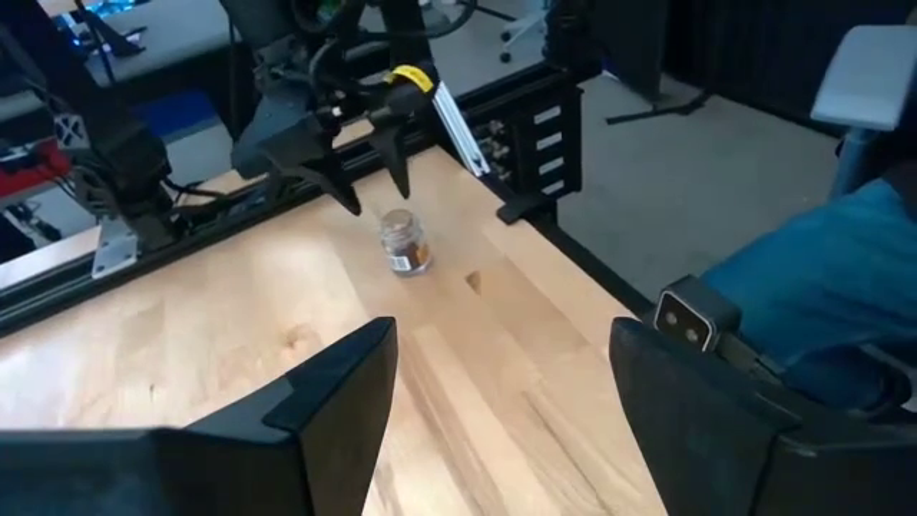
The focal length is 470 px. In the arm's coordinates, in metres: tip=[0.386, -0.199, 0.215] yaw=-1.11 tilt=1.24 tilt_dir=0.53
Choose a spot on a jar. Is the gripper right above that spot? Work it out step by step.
Jar: pixel (403, 231)
Spot straight below the gripper: below the image
Error right in the image ≈ -0.097 m
Error up in the image ≈ 0.278 m
Image right, in the arm's axes = (cos(yaw), sin(yaw)) = (cos(-1.11), sin(-1.11)) = (0.445, -0.896)
Image up, in the arm's axes = (-sin(yaw), cos(yaw)) = (0.896, 0.445)
Move = error right * image right + error up * image up = -0.097 * (0.445, -0.896) + 0.278 * (0.896, 0.445) = (0.206, 0.211) m
Target = tip + move = (0.386, -0.199) + (0.206, 0.211) = (0.592, 0.012) m
Distance to move = sqrt(0.206^2 + 0.211^2) = 0.295 m
Lined up (within 0.02 m)? 0.295 >= 0.02, so no
